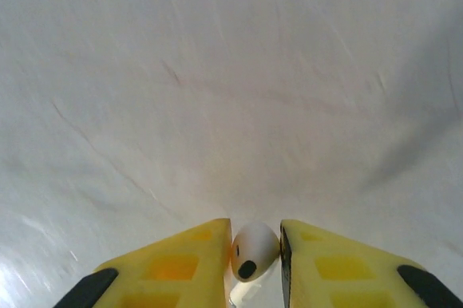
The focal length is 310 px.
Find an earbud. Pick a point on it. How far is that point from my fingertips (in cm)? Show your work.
Where the fingertips would meet: at (255, 235), depth: about 9.3 cm
Earbud: at (255, 247), depth: about 8.7 cm
Ahead = object depth - fingertip depth = 8.7 - 9.3 = -0.6 cm
Right of the fingertips: about 0.0 cm
Down from the fingertips: about 0.1 cm
Straight-line distance = sqrt(ahead^2 + right^2 + down^2) = sqrt((-0.6)^2 + 0.0^2 + 0.1^2) = 0.6 cm
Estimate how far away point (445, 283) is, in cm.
11.1
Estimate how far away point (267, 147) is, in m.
0.10
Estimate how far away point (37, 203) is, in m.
0.12
